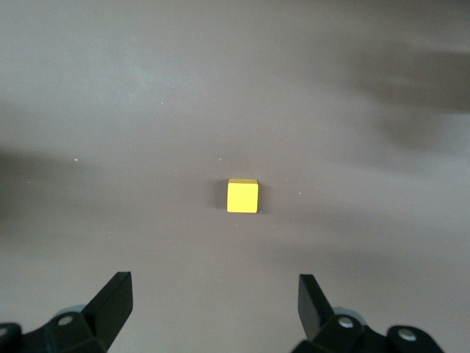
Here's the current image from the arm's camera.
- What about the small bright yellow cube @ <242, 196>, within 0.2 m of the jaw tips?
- No.
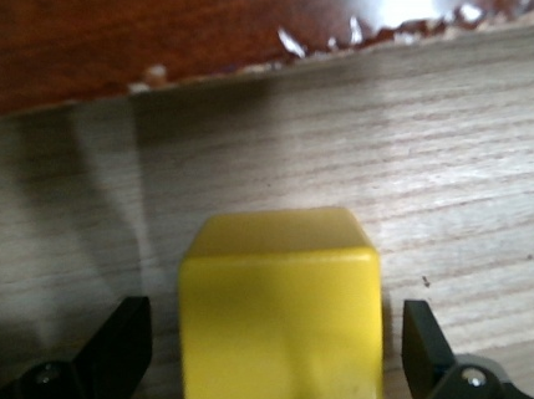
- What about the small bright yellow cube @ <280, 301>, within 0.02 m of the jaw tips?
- No.
